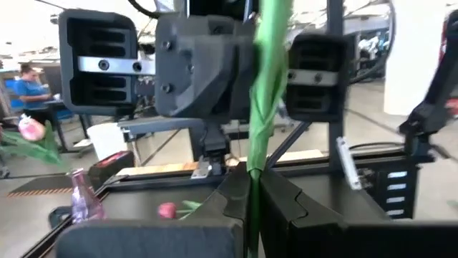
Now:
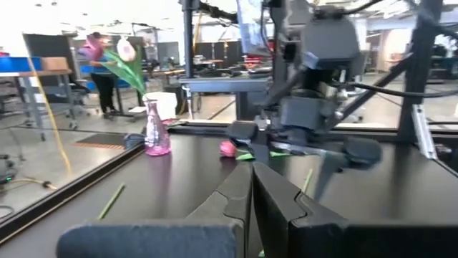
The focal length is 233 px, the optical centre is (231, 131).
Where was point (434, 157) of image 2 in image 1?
[359, 187]
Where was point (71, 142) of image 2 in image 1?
[4, 193]
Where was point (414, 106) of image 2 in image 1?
[338, 139]
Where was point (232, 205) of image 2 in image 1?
on the gripper
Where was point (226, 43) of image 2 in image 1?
hidden
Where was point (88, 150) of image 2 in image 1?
[29, 200]
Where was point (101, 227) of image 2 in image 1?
on the gripper
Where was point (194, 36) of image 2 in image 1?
hidden
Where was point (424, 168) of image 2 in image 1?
[353, 201]
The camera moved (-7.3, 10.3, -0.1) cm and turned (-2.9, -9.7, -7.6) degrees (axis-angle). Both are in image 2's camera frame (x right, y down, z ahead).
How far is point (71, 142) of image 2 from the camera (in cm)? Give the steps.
Same point in image 1: (4, 193)
Lens distortion: small
Without the rotation = (4, 193) rotated by (2.9, 9.7, 7.6) degrees = (68, 149)
Parallax in y = 149 − 142 = 7 px, too small to triangulate
Depth by eye ≈ 327.9 cm
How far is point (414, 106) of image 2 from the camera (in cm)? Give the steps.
Same point in image 1: (338, 139)
Lens distortion: small
Without the rotation = (338, 139) rotated by (2.9, 9.7, 7.6) degrees = (388, 146)
Parallax in y = 146 − 106 = 40 px
Pixels from centre = 146 − 131 = 15 px
Depth = (focal length × move down − pixels from centre × move ahead) ÷ parallax = (233 × 10.3 − 15 × (-0.1)) ÷ 40 = (2399.9 − (-1.5)) ÷ 40 = 2401.4 ÷ 40 = 60.0 cm
